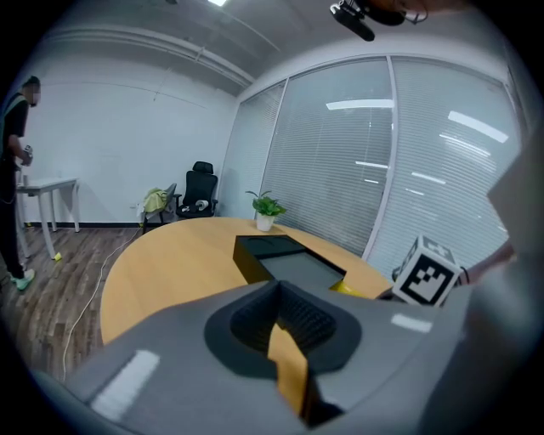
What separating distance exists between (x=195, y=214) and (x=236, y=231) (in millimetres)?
1337

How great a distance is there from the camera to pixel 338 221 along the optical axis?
2.709ft

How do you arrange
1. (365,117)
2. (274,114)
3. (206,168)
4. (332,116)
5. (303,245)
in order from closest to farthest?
(303,245), (365,117), (332,116), (274,114), (206,168)

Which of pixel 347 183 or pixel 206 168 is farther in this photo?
pixel 206 168

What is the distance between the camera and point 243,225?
28.40 inches

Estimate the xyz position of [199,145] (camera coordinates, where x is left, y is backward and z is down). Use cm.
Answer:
(124.3, -180.2, -119.2)

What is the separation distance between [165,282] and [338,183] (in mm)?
992

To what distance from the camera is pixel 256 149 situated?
4.653 feet

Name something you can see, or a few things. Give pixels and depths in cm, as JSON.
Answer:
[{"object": "potted plant", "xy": [266, 208], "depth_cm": 70.2}]

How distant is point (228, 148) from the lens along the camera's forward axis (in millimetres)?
1927

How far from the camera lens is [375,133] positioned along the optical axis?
629 mm

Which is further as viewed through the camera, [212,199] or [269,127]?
[212,199]

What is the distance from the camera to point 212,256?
35.5 cm

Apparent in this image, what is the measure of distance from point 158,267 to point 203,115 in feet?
8.150

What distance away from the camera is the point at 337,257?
0.584m

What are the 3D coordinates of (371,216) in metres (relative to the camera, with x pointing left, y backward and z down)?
(-0.604, -0.680, -0.005)

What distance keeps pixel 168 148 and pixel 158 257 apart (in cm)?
215.0

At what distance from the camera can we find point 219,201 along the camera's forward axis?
6.675ft
